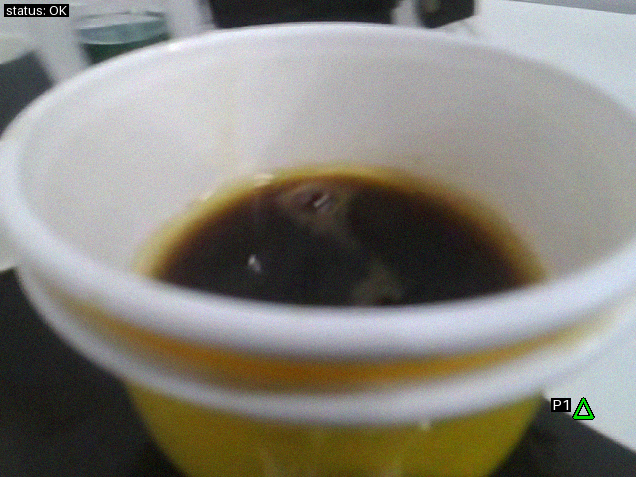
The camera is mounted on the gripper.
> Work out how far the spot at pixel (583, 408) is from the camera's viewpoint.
about 16.7 cm
